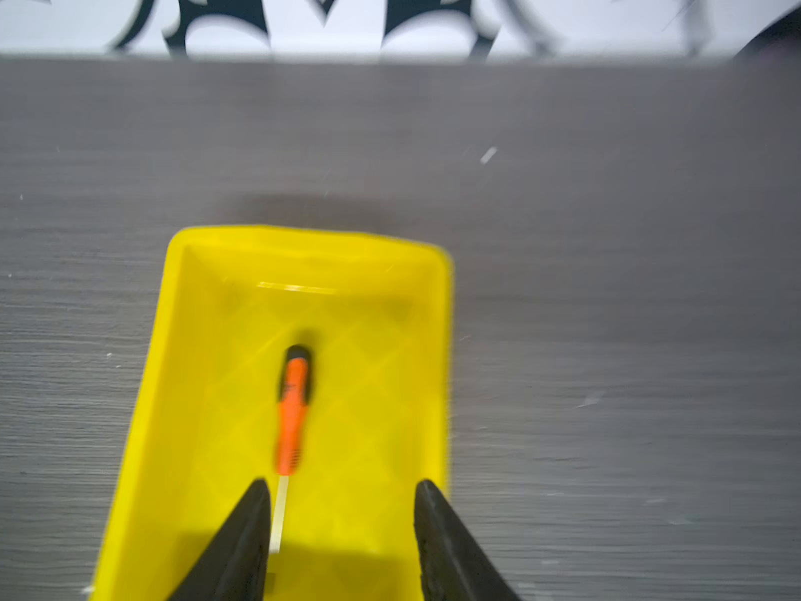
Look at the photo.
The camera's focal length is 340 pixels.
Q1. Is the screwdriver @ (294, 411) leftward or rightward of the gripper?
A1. Left.

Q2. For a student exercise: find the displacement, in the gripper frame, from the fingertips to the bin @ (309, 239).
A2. Left 2.3 cm, up 2.4 cm, forward 14.0 cm.

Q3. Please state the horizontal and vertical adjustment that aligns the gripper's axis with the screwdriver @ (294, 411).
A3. Left 3.6 cm, down 8.1 cm.

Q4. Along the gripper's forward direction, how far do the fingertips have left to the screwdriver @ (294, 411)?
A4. 11.2 cm.

